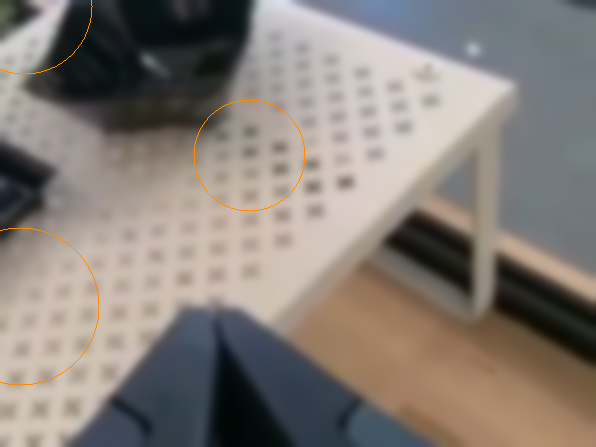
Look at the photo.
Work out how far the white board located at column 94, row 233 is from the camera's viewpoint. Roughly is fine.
266 millimeters.
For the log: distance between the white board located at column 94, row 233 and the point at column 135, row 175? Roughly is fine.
31 millimeters.
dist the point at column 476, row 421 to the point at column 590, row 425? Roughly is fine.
47 millimeters.
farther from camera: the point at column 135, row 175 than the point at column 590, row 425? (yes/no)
No.
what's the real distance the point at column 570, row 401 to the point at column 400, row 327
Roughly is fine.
84 millimeters.
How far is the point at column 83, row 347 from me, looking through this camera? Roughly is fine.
234 millimeters.
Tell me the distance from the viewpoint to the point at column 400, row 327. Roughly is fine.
402 millimeters.
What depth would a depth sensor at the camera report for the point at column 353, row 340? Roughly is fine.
399 millimeters.
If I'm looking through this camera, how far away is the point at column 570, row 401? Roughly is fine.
366 millimeters.
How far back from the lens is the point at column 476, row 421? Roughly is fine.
364 millimeters.
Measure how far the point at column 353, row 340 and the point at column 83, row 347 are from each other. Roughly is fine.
194 millimeters.
